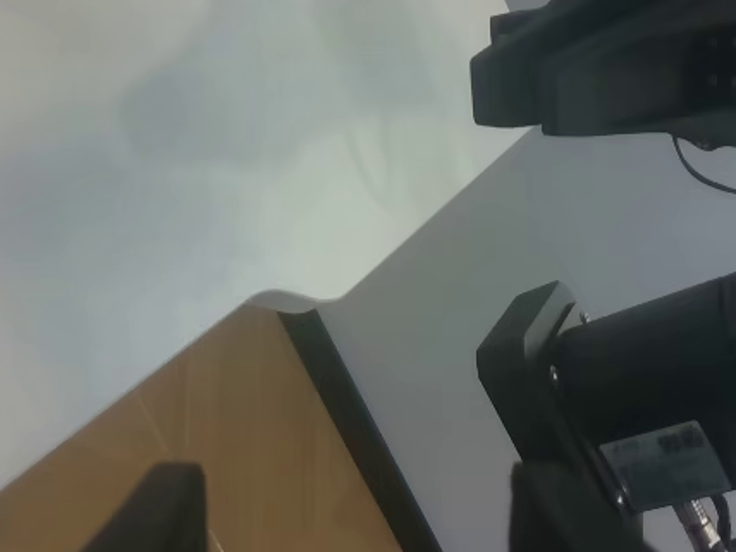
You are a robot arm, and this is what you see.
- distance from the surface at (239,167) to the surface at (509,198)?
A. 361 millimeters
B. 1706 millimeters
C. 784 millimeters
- C. 784 millimeters
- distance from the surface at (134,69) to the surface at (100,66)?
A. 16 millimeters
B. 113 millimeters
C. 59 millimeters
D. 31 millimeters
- A. 16 millimeters
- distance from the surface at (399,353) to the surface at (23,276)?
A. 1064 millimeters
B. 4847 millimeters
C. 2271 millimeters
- A. 1064 millimeters
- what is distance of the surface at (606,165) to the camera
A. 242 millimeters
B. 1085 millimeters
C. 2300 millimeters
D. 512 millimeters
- B. 1085 millimeters
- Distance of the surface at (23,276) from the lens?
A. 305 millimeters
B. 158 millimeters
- A. 305 millimeters
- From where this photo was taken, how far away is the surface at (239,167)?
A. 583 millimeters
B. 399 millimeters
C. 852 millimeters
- B. 399 millimeters
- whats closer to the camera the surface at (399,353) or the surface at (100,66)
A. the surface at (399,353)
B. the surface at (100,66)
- B. the surface at (100,66)
